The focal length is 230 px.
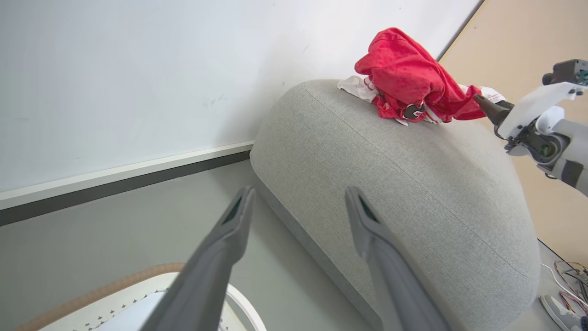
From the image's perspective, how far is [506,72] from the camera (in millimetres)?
1172

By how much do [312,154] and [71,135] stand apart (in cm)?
38.9

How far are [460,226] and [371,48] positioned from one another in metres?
0.31

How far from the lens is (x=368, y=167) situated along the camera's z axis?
0.36 metres

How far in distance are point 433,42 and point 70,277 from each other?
5.263 ft

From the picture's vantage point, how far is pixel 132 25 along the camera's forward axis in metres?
0.30

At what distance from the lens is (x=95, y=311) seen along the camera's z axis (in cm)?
23.5

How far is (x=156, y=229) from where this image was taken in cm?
44.9

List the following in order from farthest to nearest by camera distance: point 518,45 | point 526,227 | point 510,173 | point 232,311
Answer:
point 518,45
point 510,173
point 526,227
point 232,311

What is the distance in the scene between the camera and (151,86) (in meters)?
0.37

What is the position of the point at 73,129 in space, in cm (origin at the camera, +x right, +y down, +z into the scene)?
(-34.2, -7.3, 33.2)

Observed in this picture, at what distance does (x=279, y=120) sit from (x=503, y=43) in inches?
58.62

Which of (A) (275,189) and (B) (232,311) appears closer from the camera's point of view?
(B) (232,311)

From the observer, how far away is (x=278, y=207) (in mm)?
519

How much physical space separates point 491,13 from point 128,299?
1876 millimetres

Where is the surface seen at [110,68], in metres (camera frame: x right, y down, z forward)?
(-0.265, -0.156, 0.313)

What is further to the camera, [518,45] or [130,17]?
[518,45]

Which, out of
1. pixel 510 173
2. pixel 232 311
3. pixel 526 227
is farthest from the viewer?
pixel 510 173

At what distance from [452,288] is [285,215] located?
1.067 ft

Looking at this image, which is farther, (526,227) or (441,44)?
(441,44)

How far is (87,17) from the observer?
10.16 inches

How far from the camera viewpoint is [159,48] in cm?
34.0

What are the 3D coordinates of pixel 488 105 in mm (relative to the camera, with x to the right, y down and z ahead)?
(309, -114, 347)
